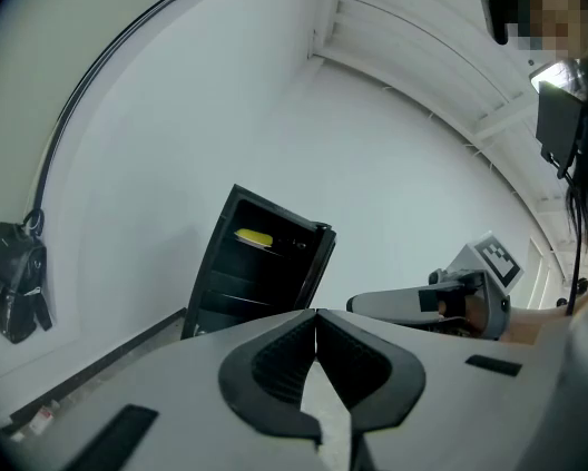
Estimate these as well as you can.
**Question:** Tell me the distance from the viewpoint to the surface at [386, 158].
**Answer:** 126.7 cm, roughly.

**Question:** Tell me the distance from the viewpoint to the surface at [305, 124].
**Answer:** 127.1 cm, roughly.

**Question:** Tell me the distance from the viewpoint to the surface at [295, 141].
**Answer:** 127.8 cm, roughly.

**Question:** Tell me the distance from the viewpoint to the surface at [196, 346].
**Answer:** 6.4 cm, roughly.

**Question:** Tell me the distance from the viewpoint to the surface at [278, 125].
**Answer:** 127.3 cm, roughly.

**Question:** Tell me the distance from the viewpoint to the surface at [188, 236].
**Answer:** 99.4 cm, roughly.

